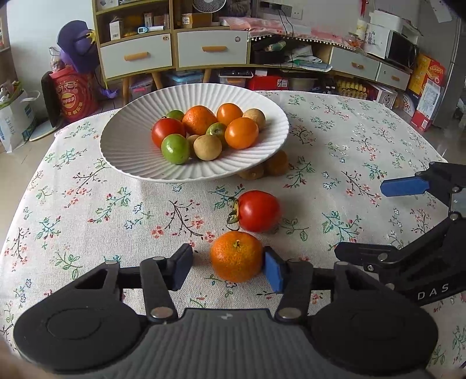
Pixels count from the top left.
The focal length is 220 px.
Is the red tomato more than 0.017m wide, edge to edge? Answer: yes
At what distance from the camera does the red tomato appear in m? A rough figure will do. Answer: approximately 0.16m
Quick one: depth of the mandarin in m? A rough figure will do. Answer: approximately 0.13m
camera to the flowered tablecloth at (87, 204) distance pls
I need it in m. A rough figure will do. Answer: approximately 0.19m
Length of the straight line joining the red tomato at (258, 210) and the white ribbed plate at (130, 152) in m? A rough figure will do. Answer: approximately 0.14m
